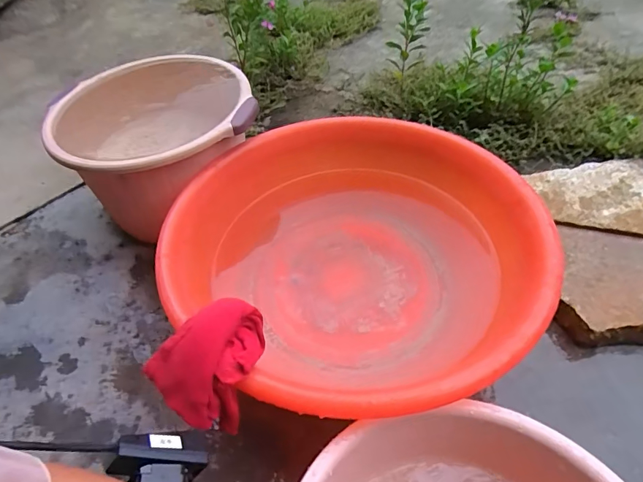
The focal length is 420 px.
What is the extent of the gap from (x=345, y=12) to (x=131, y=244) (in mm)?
1156

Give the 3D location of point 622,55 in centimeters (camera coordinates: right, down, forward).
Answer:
(85.0, -52.8, 126.8)

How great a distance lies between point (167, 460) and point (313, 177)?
0.591 metres

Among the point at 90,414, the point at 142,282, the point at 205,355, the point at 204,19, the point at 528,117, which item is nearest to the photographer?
the point at 205,355

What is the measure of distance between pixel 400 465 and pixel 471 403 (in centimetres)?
11.7

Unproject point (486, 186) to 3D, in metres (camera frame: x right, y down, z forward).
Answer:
(0.256, -0.086, 0.683)

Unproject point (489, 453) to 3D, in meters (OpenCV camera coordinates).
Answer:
(0.185, 0.236, 0.482)

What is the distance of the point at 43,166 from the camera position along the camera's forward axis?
1153 mm

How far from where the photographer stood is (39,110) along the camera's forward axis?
4.173 ft

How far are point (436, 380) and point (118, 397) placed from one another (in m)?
0.464

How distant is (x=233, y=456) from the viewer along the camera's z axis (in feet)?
1.817

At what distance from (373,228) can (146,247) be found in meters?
0.451

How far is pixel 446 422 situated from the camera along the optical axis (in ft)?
1.535

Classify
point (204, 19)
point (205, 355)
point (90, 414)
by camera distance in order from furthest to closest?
point (204, 19), point (90, 414), point (205, 355)

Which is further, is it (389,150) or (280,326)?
(389,150)

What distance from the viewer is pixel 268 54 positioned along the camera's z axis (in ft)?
4.329

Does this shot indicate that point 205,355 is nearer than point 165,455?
No

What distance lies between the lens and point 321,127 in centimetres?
76.5

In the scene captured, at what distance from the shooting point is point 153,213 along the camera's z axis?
2.367 feet

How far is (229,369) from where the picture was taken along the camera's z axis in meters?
0.423

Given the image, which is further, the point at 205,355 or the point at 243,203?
the point at 243,203

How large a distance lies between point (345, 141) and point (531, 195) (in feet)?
1.047

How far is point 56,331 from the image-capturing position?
684 millimetres
